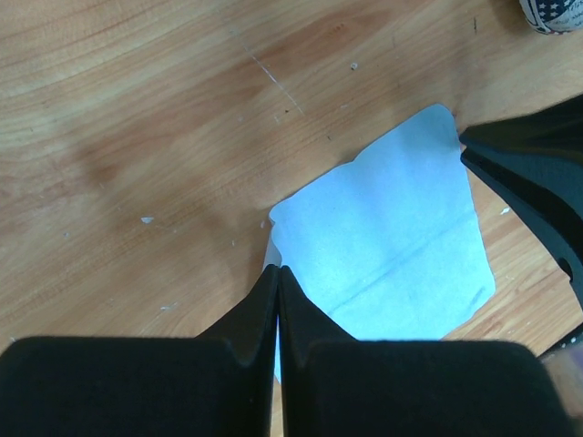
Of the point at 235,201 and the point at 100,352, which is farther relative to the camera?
the point at 235,201

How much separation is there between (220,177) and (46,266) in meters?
0.07

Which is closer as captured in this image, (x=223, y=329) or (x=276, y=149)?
(x=223, y=329)

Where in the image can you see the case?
(567, 11)

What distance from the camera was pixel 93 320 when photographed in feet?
0.50

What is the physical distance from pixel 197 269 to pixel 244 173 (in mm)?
45

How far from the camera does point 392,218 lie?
0.646 ft

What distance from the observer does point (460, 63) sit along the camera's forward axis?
184 mm

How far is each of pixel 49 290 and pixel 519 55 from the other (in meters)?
0.24

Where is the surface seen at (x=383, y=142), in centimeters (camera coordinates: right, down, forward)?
(4.2, -3.5, 18.1)

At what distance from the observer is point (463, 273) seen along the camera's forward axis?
231 mm

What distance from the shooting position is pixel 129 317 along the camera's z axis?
159 mm

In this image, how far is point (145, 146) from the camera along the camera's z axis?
141 millimetres

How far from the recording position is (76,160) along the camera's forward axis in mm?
133

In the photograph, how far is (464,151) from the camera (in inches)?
7.56

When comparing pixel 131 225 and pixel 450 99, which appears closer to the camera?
pixel 131 225

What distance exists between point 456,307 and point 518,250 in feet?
0.17

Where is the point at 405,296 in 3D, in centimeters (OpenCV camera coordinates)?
(6.3, 4.3, 21.8)
